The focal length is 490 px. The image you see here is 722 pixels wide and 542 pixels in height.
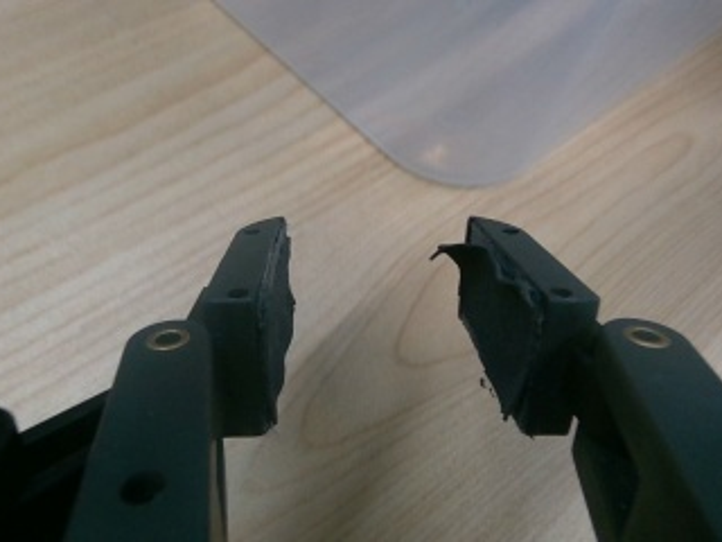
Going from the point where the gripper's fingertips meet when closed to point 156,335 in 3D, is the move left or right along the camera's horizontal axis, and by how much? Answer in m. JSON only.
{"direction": "left", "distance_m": 0.037}

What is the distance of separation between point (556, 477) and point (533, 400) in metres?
0.044

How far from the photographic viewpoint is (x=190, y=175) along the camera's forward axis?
14.7 centimetres

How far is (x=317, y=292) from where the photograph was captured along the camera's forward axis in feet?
0.435

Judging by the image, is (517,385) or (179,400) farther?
(517,385)

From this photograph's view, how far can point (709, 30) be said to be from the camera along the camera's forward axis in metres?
0.198

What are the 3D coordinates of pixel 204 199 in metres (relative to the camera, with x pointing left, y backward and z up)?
(0.046, -0.143, 0.021)

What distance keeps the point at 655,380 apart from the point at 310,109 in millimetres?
132

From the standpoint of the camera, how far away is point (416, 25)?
0.614 feet

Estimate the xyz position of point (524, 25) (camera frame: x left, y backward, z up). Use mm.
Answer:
(-63, -191, 95)

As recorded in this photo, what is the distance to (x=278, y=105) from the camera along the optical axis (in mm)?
163

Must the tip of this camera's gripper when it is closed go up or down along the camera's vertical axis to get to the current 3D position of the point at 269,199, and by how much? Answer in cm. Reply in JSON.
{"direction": "up", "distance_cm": 2.3}

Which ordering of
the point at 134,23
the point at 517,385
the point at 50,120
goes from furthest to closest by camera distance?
the point at 134,23
the point at 50,120
the point at 517,385

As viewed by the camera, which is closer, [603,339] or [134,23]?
[603,339]

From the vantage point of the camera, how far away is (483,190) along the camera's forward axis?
0.153m

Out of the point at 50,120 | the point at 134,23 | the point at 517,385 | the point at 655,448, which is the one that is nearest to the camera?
the point at 655,448

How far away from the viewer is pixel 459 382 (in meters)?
0.125

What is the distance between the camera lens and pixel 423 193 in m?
0.151

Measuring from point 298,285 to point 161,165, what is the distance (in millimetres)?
59

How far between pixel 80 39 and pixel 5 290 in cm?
10.1

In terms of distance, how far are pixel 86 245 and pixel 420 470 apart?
0.107 m

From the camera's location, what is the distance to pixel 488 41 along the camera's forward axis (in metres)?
0.185

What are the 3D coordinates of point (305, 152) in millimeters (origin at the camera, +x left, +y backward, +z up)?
(18, -155, 38)

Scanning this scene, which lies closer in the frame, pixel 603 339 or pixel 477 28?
pixel 603 339

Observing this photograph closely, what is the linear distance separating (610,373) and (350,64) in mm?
142

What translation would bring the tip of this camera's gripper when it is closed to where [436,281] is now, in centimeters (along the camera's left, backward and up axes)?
(-1.5, -2.6, -0.1)

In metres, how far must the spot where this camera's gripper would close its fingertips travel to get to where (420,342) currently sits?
0.025
